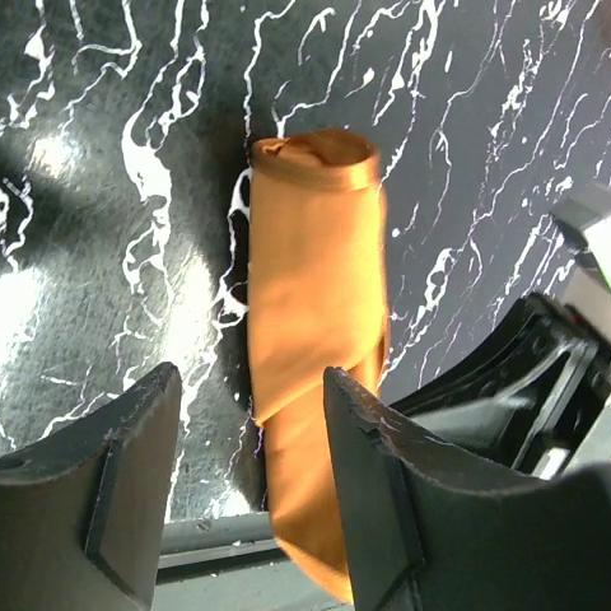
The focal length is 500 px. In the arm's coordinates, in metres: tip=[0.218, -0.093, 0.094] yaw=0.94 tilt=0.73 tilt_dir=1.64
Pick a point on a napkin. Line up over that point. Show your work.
Napkin: at (313, 280)
Going straight down, the gripper lands at: (143, 285)
Gap right in the image ≈ 0.064 m
Gap up in the image ≈ 0.000 m
Image right, in the arm's axes = (cos(yaw), sin(yaw)) = (cos(0.94), sin(0.94)) = (0.590, 0.808)
Image up, in the arm's axes = (-sin(yaw), cos(yaw)) = (-0.808, 0.590)
Move = gap right × image right + gap up × image up = 0.064 × (0.590, 0.808) + 0.000 × (-0.808, 0.590) = (0.038, 0.052) m
New position = tip + move = (0.218, -0.093) + (0.038, 0.052) = (0.256, -0.041) m
Length of the move = √(0.038² + 0.052²) = 0.064 m
Already lined up (within 0.02 m)? 0.064 ≥ 0.02, so no
